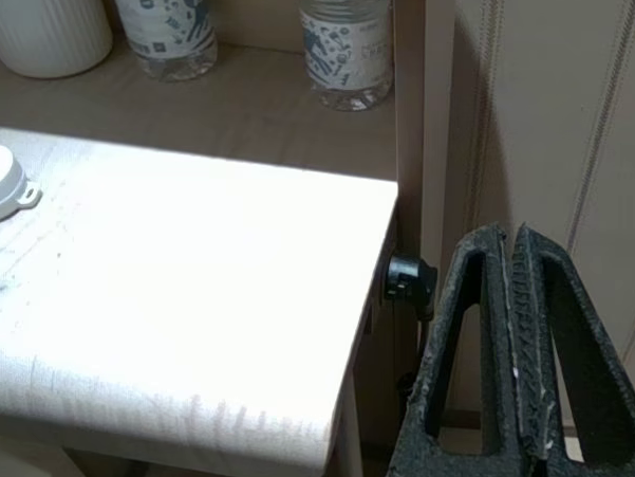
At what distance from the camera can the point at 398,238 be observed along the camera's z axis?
19.16 inches

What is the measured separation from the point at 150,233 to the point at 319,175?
11.7cm

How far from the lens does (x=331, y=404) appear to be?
36.0cm

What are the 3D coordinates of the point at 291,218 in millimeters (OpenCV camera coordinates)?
(-16, -13, 462)

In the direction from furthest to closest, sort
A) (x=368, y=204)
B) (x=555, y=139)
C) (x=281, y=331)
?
(x=555, y=139) → (x=368, y=204) → (x=281, y=331)

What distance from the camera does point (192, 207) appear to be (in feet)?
1.581

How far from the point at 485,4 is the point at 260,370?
14.26 inches

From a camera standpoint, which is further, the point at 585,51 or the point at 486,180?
the point at 486,180

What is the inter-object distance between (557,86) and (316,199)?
27.0 cm

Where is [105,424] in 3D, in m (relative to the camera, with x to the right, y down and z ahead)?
(-0.114, 0.102, 0.395)

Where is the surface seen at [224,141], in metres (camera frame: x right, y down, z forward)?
(-0.066, -0.071, 0.530)

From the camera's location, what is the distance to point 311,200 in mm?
473

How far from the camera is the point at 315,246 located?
1.450 ft

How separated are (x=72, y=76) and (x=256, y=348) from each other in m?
0.330

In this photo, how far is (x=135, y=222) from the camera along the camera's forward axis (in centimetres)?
47.8

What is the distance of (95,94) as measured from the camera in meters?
0.587

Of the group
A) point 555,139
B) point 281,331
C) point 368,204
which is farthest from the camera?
point 555,139

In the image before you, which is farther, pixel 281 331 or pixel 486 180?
pixel 486 180

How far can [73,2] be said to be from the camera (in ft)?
1.878

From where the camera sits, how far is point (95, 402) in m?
0.397

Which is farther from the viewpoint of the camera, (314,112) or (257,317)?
(314,112)

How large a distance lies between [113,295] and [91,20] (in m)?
0.264

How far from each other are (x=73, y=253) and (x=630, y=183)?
49.8 centimetres
